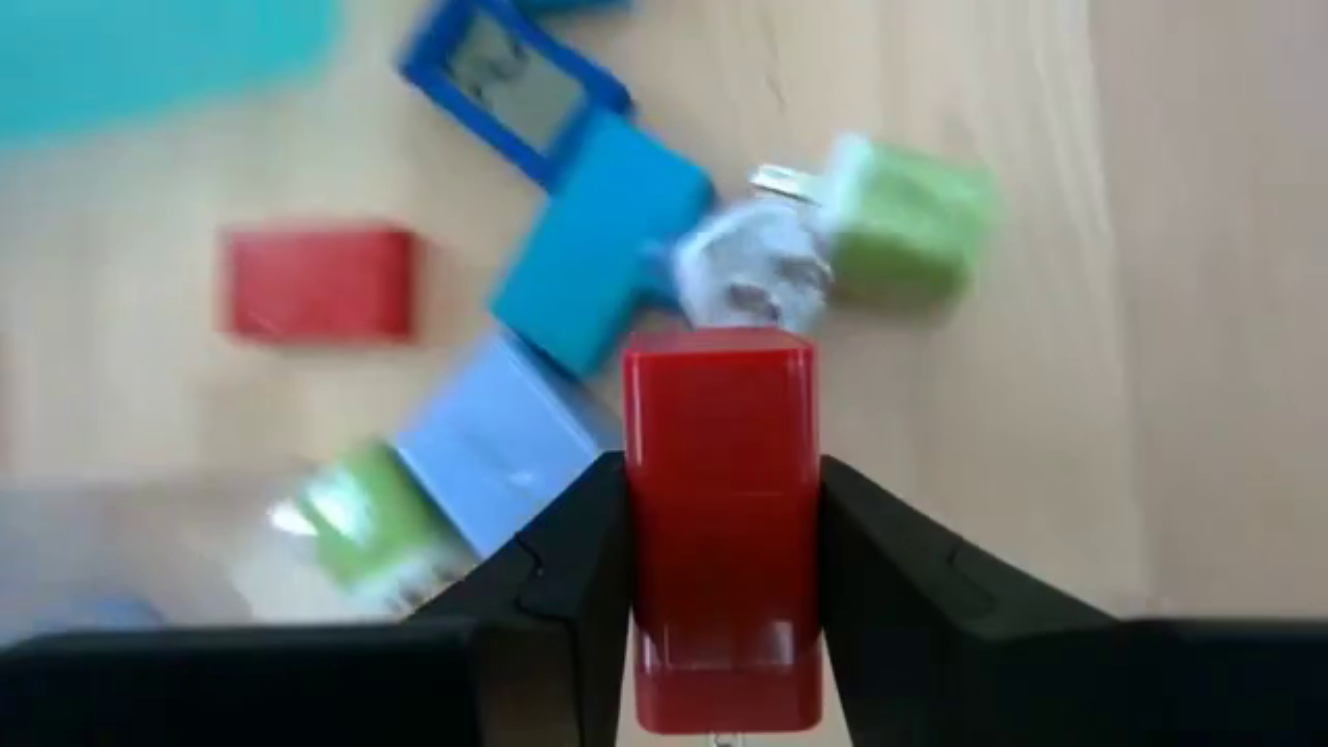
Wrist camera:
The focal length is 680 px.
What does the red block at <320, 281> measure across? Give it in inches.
About 1.4 in
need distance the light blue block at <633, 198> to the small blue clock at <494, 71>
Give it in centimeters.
About 6.1 cm
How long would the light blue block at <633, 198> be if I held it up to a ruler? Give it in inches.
About 2.4 in
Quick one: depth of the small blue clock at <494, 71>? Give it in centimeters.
About 19.1 cm
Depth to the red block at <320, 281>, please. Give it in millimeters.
About 198 mm
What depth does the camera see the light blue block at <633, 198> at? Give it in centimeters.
About 17.2 cm
